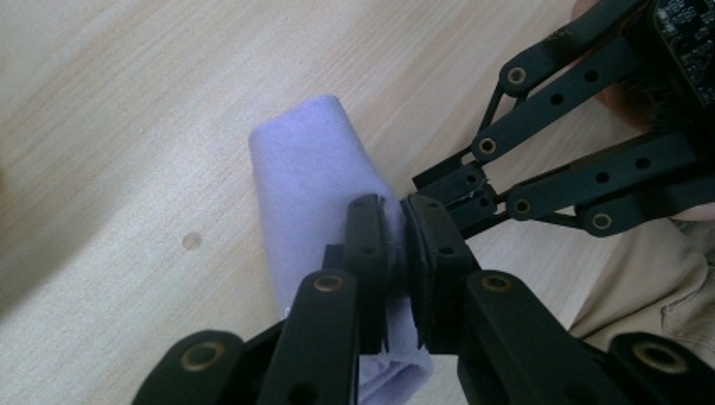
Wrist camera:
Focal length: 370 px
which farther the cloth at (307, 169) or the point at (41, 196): the point at (41, 196)
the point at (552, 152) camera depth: 7 in
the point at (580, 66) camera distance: 4 in
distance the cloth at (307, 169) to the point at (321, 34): 3 in
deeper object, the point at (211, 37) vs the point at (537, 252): the point at (537, 252)
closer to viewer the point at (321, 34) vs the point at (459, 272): the point at (459, 272)
